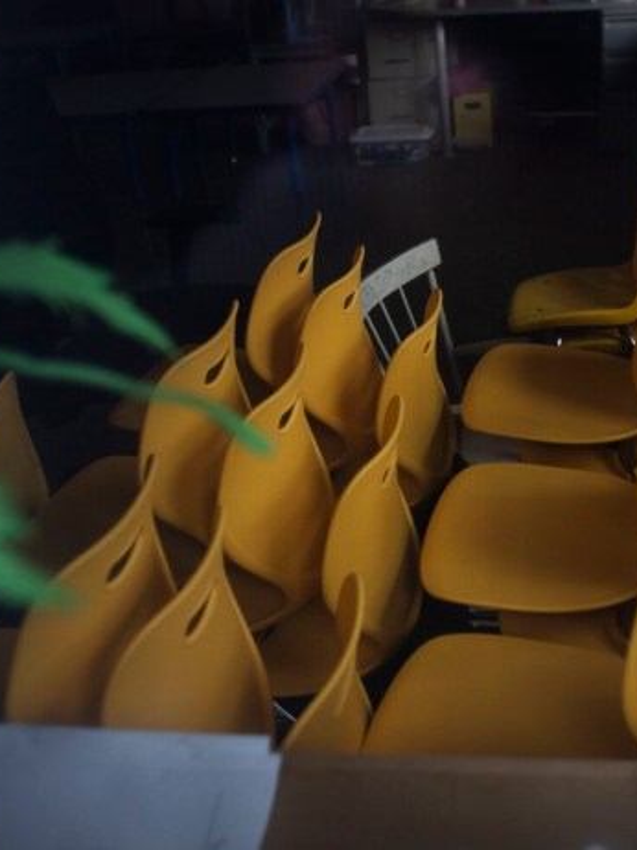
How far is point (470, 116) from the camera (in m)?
6.918
